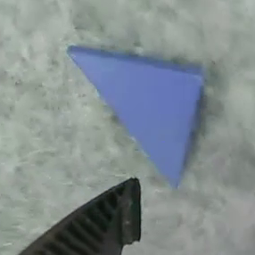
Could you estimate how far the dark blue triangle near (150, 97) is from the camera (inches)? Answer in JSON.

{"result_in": 5.7}

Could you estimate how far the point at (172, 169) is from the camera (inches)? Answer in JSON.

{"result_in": 6.2}

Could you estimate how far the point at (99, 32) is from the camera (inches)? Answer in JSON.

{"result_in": 5.7}

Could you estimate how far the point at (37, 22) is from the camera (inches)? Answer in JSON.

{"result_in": 5.8}

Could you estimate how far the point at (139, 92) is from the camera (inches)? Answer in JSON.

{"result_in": 5.7}

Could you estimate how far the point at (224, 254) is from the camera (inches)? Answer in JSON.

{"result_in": 7.2}

